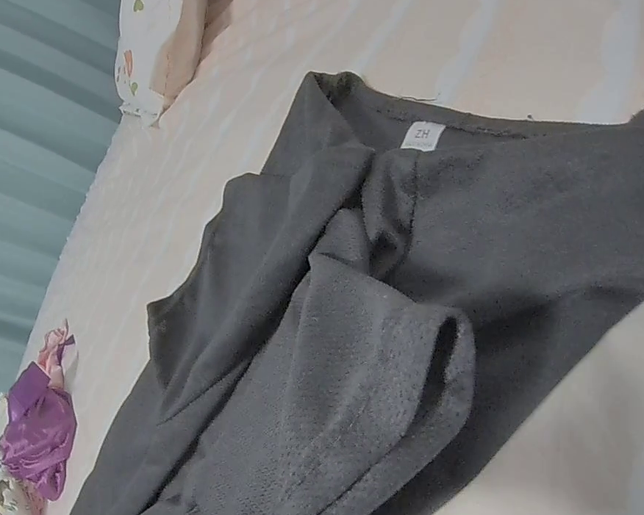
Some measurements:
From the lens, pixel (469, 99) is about 0.170 meters away.
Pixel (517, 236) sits 0.116 meters from the camera.
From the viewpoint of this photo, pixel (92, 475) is 0.264 meters away.
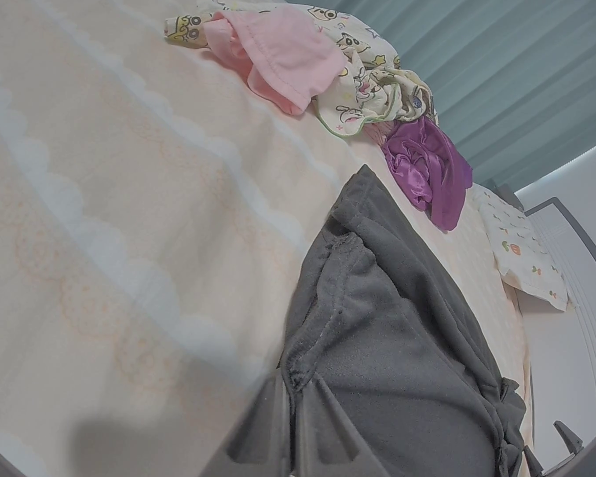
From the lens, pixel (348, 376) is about 0.098 meters away.
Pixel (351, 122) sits 0.244 meters from the camera.
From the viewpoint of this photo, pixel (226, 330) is 0.085 meters away.
